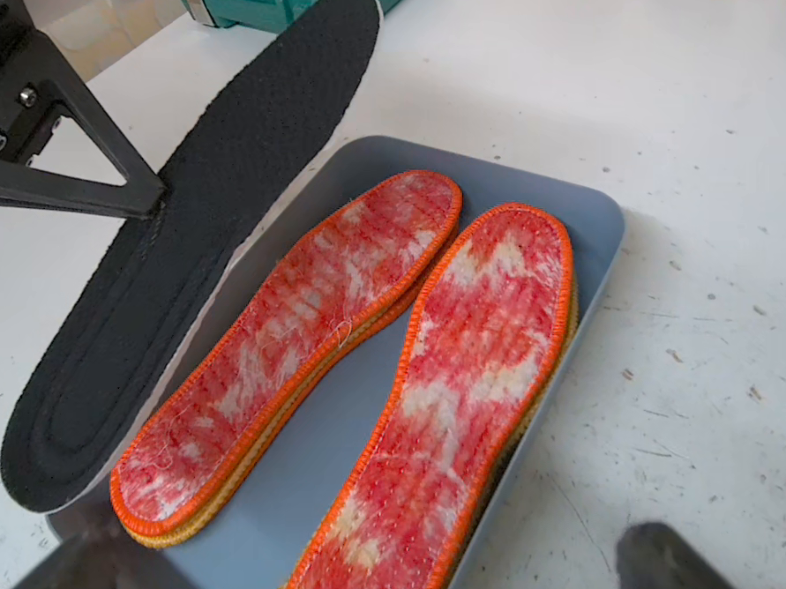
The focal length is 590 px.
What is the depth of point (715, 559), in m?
0.229
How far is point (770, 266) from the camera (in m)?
0.305
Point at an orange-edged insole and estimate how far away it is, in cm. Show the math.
Location: (345, 280)
Edges: (123, 522), (443, 176)
Size in pixels = sqrt((443 - 123)^2 + (522 - 176)^2) = 471 px
Actual size ≈ 24.5 cm
Distance from the camera = focal length * actual size / size in pixels = 590 * 24.5 / 471 = 30.7 cm
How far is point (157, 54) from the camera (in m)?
0.671
